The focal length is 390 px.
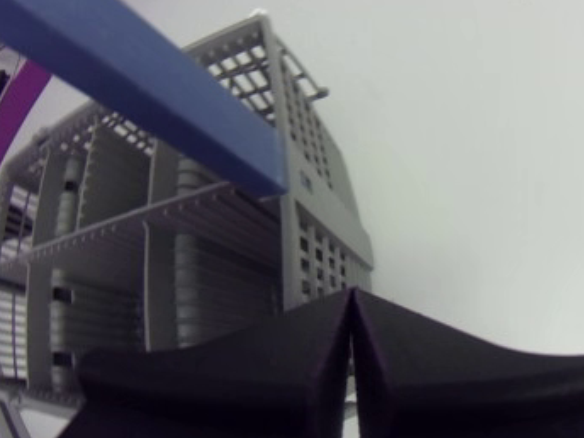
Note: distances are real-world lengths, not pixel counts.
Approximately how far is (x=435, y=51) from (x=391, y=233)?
0.135m

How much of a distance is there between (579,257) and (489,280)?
0.053 m

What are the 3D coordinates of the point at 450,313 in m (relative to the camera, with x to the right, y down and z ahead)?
(0.082, 0.051, 0.186)

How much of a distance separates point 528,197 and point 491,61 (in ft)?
0.332

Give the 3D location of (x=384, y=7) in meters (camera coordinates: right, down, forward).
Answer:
(0.070, -0.171, 0.271)

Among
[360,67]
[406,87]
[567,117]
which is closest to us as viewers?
[567,117]

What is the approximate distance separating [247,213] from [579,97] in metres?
0.213

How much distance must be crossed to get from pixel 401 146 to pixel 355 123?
3.7 centimetres

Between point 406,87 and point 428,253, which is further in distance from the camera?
point 406,87

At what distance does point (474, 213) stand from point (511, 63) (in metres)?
0.112

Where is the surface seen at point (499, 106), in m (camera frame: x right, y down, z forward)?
(0.128, -0.070, 0.207)

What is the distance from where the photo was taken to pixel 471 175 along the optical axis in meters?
0.203

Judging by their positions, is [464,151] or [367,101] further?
[367,101]

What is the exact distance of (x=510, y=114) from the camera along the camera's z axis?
203mm

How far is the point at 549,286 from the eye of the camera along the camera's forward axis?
16.7cm

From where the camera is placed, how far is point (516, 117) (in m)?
0.200

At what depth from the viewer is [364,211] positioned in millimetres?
225

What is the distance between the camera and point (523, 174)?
0.190 metres

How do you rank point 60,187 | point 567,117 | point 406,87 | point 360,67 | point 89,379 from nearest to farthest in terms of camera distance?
point 89,379, point 567,117, point 60,187, point 406,87, point 360,67

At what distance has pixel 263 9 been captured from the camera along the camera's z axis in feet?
1.084

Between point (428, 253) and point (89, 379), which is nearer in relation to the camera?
point (89, 379)

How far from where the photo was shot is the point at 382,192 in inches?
8.81

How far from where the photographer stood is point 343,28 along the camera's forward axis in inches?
11.04
